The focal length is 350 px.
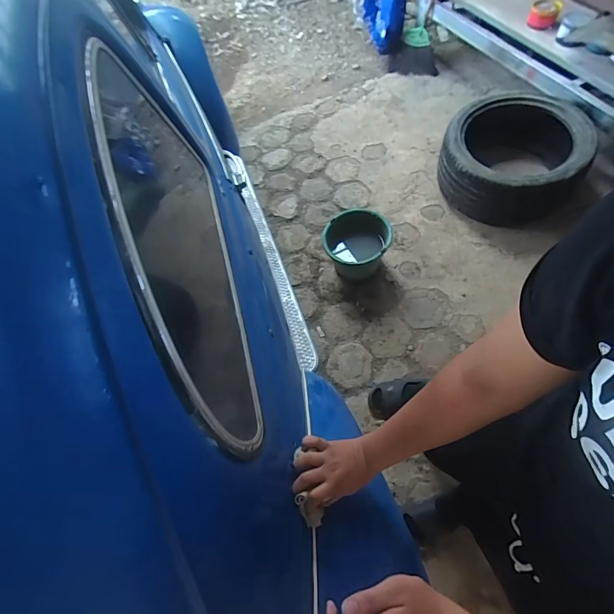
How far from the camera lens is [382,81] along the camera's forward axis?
2136mm

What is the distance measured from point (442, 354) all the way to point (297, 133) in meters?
1.531

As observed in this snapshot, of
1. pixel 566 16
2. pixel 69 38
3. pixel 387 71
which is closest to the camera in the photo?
pixel 69 38

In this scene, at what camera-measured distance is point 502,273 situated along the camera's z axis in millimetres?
1550

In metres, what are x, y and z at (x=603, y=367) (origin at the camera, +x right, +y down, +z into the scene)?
(0.212, 0.044, 0.251)

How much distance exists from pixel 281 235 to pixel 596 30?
61.98 inches

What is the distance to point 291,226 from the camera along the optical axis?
181.5 cm

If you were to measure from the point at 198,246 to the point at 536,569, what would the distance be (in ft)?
6.617

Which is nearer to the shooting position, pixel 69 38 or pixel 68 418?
pixel 68 418

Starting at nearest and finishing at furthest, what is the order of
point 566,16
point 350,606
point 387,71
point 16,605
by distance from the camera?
point 16,605 < point 350,606 < point 566,16 < point 387,71

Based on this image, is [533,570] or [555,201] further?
[555,201]

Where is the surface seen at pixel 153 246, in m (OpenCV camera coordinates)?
(-0.879, -0.349, 2.015)

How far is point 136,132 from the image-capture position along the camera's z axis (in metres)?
2.374

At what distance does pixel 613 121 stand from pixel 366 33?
159.6cm

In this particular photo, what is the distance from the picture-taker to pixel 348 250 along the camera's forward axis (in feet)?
4.746

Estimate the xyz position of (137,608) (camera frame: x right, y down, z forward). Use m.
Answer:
(-0.152, 0.271, 0.315)

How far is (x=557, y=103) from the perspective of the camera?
151.6 cm

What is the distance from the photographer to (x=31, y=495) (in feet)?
1.016

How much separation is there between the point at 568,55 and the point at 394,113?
0.823 metres

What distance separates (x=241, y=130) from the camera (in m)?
2.212

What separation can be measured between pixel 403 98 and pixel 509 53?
23.37 inches

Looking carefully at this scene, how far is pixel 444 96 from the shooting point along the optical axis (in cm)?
202.4
